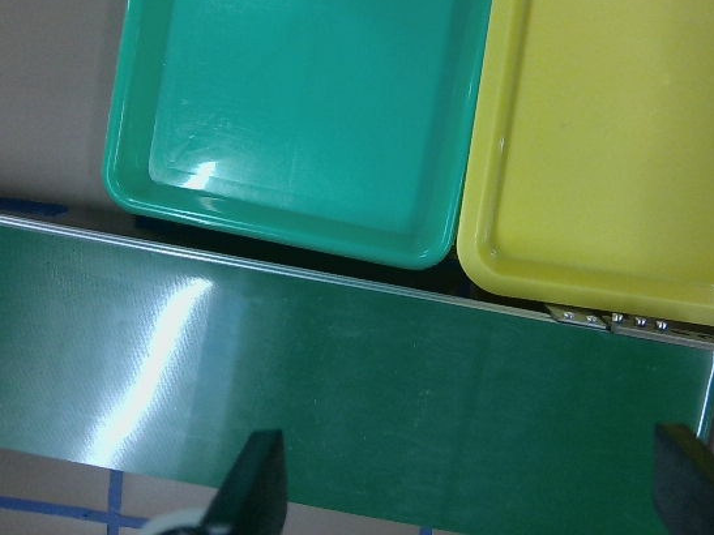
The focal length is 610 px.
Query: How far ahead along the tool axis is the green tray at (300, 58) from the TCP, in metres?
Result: 0.292 metres or so.
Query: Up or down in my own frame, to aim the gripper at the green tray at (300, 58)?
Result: Shift up.
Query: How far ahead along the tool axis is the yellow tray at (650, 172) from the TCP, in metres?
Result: 0.286 metres or so.
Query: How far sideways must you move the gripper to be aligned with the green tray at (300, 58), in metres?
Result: Maybe 0.099 metres to the left.
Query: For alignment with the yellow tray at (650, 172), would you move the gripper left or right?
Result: Pretty sure it's right.
